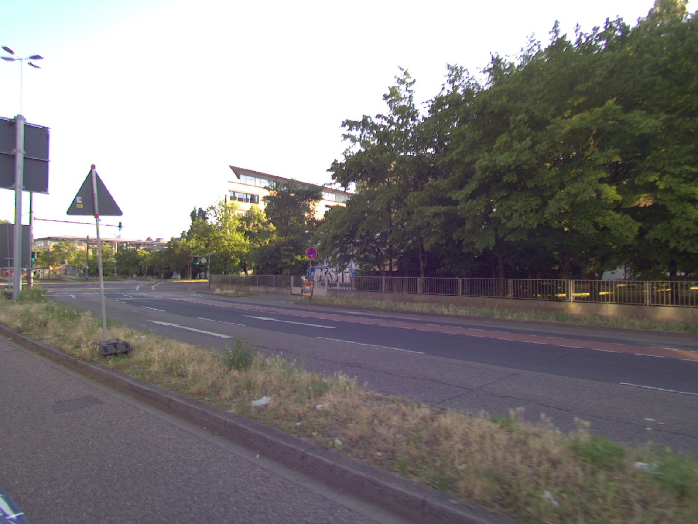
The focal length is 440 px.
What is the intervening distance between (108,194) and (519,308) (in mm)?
16488

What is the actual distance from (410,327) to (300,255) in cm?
2109

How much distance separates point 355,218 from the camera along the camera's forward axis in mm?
25034

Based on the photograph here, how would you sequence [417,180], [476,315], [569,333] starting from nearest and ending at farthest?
[569,333], [476,315], [417,180]

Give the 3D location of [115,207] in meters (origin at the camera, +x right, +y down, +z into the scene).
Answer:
(-3.83, -0.86, 6.93)

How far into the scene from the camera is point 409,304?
1927 centimetres

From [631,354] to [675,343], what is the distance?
9.69 feet

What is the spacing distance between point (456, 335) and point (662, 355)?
4.03m

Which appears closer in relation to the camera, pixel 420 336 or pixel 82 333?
pixel 82 333

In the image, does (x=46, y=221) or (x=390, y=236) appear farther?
(x=46, y=221)

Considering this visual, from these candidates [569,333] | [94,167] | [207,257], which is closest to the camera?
[94,167]

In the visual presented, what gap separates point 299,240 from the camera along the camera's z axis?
3170 cm

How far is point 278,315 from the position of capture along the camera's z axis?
52.2 ft

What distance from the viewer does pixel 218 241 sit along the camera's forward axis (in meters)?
42.9

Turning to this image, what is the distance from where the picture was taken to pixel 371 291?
25.0m

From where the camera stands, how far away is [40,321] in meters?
10.7

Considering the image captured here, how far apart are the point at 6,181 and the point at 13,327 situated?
9.85 m

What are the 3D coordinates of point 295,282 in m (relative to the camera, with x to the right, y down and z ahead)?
(-4.04, 1.47, 32.25)

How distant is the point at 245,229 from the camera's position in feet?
171

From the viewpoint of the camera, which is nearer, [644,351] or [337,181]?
[644,351]

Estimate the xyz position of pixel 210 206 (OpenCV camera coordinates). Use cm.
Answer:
(-1445, -558, 4467)

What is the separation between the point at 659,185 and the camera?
1512 centimetres

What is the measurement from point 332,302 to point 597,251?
1195cm
